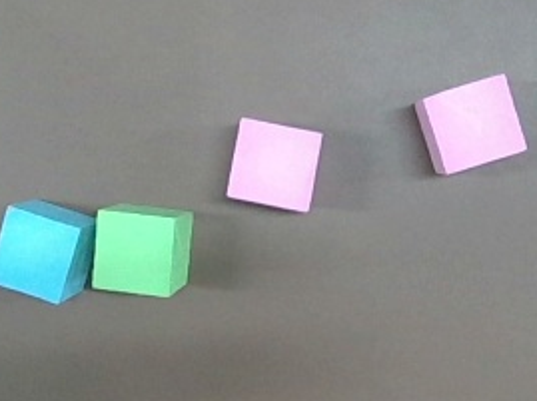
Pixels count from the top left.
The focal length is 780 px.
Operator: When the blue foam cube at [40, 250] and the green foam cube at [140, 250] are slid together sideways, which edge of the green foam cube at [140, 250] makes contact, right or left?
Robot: left
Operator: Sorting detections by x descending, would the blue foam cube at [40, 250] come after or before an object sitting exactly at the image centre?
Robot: after
